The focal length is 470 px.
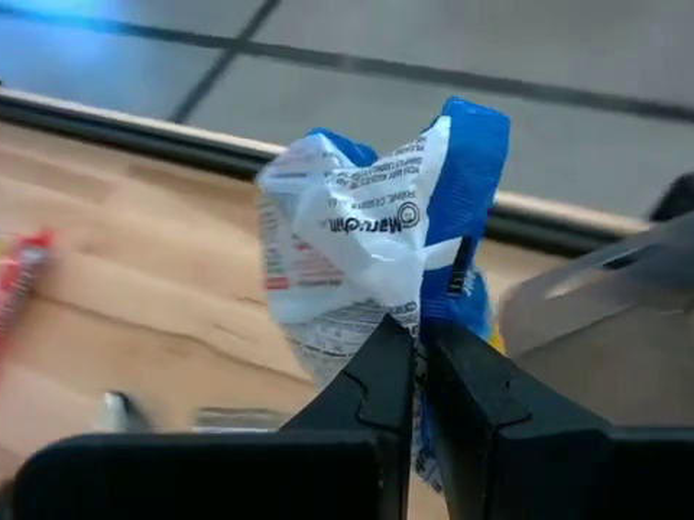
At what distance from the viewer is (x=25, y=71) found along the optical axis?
2077mm

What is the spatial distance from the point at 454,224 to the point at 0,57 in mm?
2723

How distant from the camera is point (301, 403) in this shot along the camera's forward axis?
28.4 cm

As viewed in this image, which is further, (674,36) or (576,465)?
(674,36)

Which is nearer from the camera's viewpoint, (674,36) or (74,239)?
(74,239)

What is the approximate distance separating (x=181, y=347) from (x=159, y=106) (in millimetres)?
1696

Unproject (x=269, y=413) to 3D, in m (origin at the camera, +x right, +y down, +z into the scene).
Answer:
(-0.045, 0.091, 0.284)

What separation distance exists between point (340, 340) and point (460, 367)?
0.041 meters

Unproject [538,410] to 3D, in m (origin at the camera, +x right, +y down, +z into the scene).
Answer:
(0.026, 0.021, 0.062)

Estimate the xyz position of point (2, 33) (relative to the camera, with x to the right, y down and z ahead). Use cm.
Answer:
(-157.7, -103.9, 226.4)

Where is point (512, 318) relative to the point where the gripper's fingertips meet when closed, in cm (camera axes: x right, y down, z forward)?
(8.1, 1.7, 16.8)

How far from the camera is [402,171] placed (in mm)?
96

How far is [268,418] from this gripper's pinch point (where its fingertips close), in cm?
20.1

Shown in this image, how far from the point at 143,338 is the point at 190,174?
0.142 meters

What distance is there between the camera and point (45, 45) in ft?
7.025

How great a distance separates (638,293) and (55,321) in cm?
38.5

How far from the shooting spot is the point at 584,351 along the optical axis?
0.873 ft

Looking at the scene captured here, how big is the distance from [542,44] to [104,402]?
1752 millimetres

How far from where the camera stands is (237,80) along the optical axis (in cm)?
178.0

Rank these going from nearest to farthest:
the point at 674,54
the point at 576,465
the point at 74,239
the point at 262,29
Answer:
the point at 576,465
the point at 74,239
the point at 674,54
the point at 262,29

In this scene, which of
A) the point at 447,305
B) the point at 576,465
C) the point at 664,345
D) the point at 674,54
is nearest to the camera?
the point at 576,465

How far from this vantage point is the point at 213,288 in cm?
33.6

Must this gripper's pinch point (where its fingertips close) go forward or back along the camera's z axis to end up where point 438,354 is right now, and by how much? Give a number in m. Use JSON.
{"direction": "back", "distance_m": 0.020}

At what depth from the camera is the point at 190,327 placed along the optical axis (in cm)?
32.4

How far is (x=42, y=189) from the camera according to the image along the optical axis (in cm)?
41.7

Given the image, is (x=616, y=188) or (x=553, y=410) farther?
(x=616, y=188)

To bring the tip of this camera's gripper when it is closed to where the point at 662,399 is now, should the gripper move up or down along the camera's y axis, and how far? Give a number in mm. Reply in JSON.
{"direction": "down", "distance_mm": 59}
